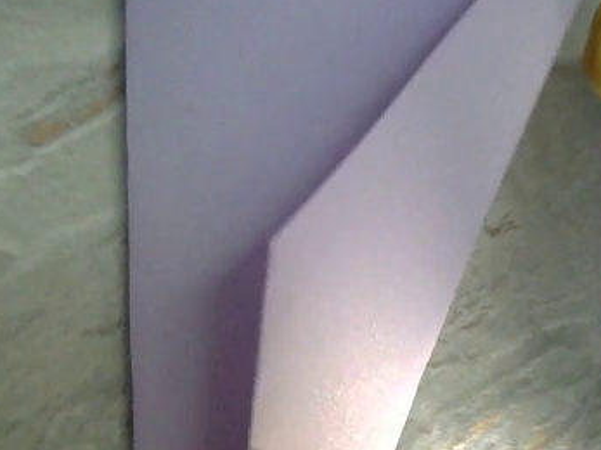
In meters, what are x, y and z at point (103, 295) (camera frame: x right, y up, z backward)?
(-0.025, -0.009, -0.090)

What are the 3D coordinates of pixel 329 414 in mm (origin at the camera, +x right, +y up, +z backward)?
(5, -33, -117)

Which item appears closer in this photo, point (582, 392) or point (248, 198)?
point (248, 198)

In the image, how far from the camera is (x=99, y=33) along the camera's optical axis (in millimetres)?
84

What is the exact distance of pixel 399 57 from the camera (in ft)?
0.376

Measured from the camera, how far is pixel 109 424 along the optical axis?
0.306ft

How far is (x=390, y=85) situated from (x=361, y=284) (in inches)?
1.34

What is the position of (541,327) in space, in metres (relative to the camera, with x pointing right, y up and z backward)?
(0.061, -0.026, -0.166)

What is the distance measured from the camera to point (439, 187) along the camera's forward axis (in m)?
0.126

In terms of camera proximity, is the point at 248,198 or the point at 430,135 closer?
the point at 248,198

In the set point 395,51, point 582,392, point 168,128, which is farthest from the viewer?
point 582,392

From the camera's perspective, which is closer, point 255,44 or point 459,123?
point 255,44

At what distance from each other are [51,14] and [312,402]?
0.069m

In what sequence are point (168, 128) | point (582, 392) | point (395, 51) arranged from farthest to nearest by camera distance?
point (582, 392), point (395, 51), point (168, 128)

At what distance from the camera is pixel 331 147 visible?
0.108 m

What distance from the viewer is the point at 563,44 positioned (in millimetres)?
151

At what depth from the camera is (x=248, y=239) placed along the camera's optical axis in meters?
0.101

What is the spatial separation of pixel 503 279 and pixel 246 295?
0.072 metres

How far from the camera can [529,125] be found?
0.481 feet

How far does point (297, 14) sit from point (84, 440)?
0.066m

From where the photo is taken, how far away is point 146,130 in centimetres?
9.0

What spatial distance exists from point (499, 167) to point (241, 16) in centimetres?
6.7
